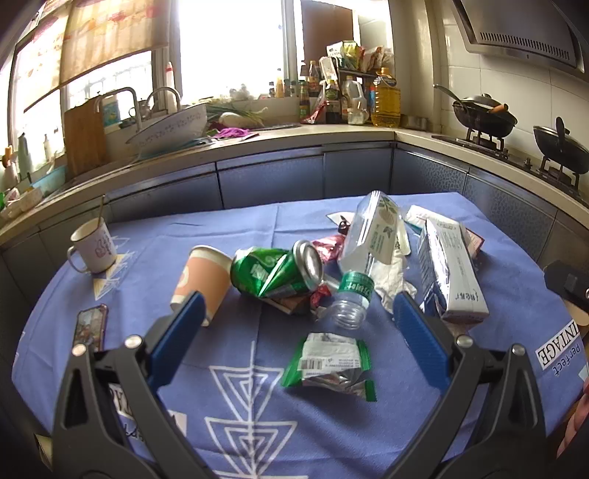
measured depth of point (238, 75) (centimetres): 102.2
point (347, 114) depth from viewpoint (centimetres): 102.2
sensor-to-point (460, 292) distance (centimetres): 14.0
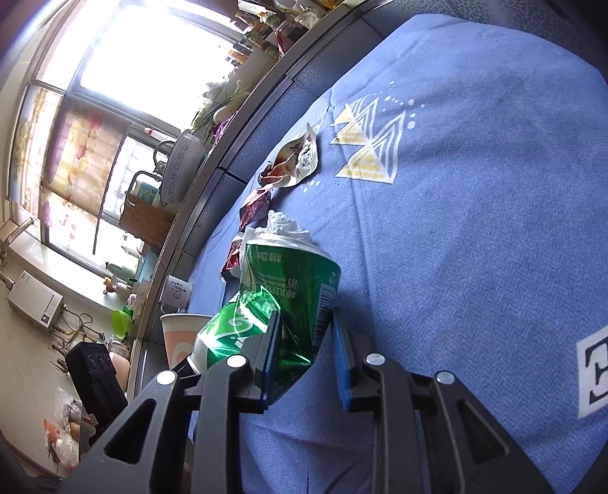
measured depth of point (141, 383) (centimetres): 89.4
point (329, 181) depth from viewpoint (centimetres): 22.6
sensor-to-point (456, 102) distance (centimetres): 11.0
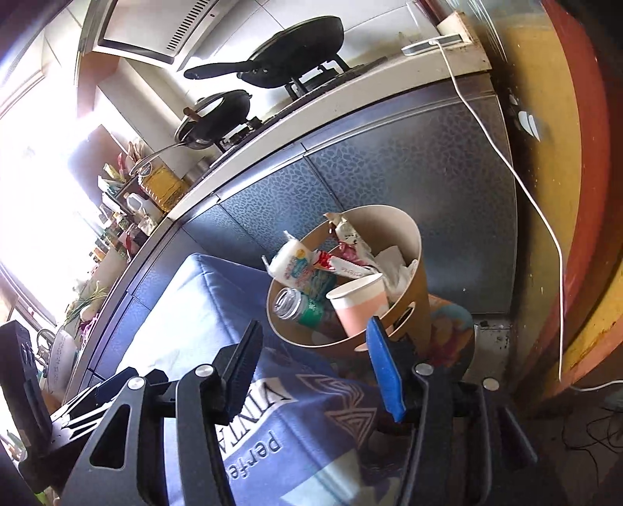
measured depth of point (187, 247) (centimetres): 94.6
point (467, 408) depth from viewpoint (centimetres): 6.1
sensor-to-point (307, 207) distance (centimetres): 55.4
